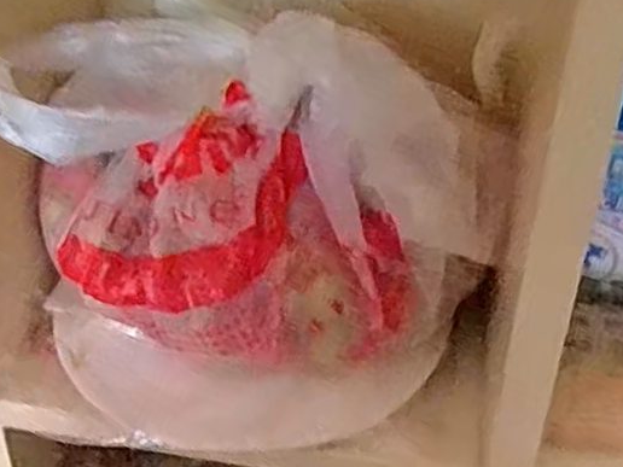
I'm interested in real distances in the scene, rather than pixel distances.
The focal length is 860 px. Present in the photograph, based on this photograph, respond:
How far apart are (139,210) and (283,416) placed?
0.11m

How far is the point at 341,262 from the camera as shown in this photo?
0.36 metres

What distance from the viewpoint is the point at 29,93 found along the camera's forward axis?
0.34m

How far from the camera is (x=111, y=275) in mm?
366

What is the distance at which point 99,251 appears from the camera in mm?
369

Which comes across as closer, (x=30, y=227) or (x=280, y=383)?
(x=280, y=383)

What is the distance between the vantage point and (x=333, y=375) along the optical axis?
369mm

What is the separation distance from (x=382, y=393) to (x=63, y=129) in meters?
0.18

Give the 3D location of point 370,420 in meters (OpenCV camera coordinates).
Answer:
(0.025, 0.081, 0.373)

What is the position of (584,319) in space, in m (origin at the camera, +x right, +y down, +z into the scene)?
(0.119, 0.038, 0.393)

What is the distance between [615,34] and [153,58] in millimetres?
192

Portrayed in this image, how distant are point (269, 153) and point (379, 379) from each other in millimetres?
109

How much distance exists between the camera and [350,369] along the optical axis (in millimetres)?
369

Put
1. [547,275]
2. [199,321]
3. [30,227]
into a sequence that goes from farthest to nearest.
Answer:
1. [30,227]
2. [199,321]
3. [547,275]

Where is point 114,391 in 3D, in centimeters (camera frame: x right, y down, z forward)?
(-9.2, 7.4, 39.0)

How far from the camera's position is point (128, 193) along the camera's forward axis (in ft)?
1.23

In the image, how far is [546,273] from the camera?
12.24 inches

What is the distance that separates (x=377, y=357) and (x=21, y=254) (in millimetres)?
178

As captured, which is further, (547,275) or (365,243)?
(365,243)

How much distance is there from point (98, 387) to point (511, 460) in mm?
185

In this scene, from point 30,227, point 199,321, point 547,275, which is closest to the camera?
point 547,275

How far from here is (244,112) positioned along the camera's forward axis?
14.78 inches

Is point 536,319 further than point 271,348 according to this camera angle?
No
